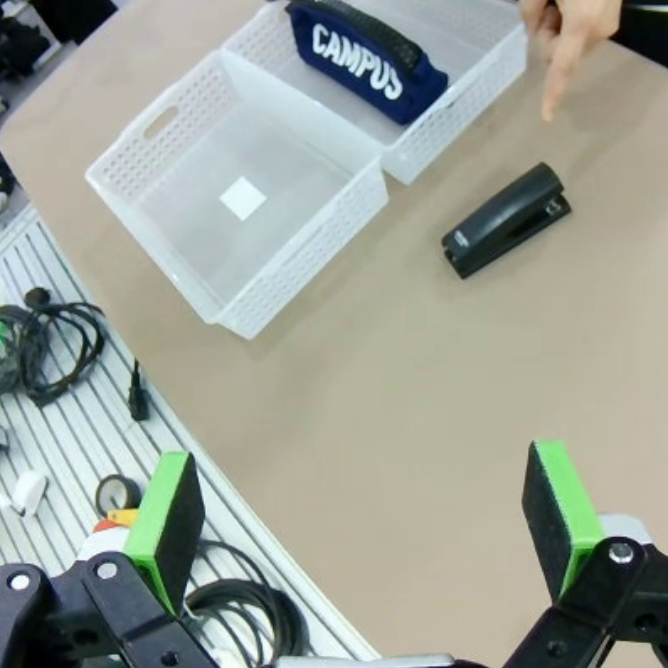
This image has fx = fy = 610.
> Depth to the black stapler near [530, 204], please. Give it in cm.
Its depth is about 49.2 cm.
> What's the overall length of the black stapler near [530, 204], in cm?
About 11.4 cm, I think.
